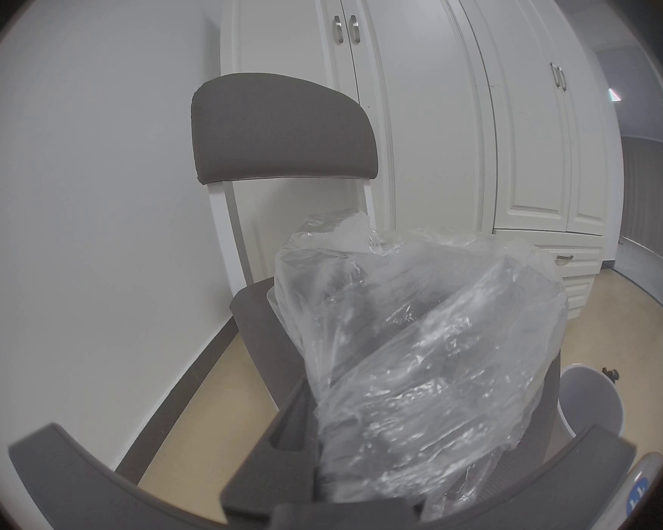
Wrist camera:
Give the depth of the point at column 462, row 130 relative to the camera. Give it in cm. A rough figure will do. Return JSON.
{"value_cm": 43}
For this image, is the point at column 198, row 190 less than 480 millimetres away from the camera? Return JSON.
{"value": false}
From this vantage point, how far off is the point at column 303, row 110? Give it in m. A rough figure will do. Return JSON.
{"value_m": 0.30}
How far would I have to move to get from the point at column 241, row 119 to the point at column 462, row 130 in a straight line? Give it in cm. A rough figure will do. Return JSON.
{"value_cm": 55}
